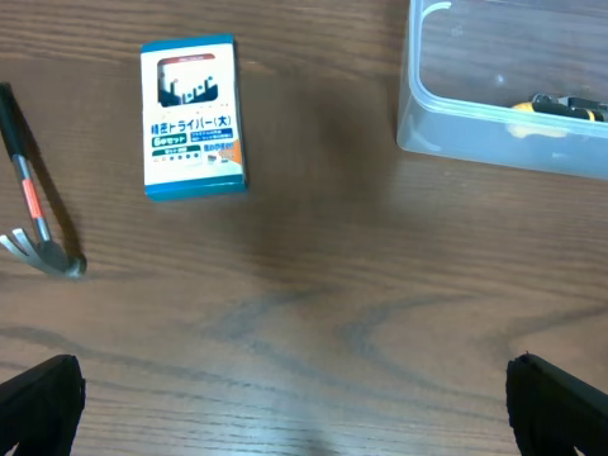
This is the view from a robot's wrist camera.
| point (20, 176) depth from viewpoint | 31.3 cm |
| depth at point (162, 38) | 36.8 cm |
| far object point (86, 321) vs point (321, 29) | point (321, 29) |
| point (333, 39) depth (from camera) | 36.7 cm |
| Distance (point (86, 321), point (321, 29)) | 31.3 cm |
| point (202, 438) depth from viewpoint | 29.3 cm |
